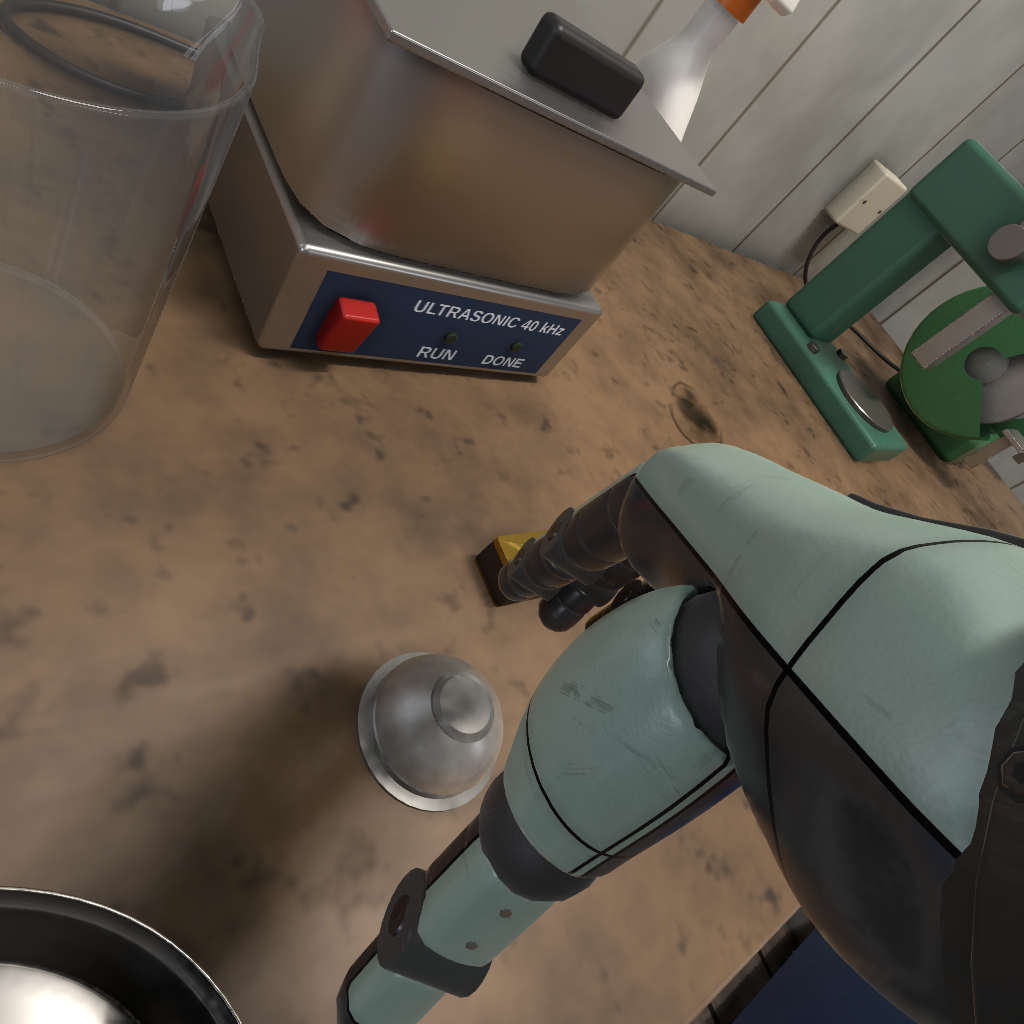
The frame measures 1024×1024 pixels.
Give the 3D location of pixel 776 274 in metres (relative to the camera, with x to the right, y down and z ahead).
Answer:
(0.395, -0.355, 0.992)

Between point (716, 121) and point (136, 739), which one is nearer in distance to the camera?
point (136, 739)

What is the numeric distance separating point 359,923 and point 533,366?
321 mm

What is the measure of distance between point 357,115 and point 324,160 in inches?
0.98

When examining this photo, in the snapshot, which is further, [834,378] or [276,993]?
[834,378]

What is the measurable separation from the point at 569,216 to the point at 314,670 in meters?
0.245

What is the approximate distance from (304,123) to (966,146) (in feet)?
2.251

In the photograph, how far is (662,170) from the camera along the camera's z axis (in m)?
0.325

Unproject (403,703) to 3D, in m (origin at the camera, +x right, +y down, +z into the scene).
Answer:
(-0.040, 0.071, 0.247)

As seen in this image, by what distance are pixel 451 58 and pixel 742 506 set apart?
219 mm

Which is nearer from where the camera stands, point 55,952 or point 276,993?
point 55,952

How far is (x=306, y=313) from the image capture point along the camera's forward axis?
312mm

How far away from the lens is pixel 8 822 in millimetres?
184

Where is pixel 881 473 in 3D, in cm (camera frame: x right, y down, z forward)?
(42.8, -4.5, 77.1)

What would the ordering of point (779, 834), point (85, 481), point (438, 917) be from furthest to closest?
point (85, 481)
point (438, 917)
point (779, 834)

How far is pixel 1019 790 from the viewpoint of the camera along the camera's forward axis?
45mm

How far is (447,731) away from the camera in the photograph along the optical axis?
0.803 feet

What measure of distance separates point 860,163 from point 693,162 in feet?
2.237

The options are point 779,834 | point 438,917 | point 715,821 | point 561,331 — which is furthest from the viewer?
point 561,331

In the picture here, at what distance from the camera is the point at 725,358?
0.686m

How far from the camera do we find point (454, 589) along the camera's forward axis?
0.318 meters

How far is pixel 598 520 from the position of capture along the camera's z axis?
157 mm

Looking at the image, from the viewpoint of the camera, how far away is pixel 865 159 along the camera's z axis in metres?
0.870
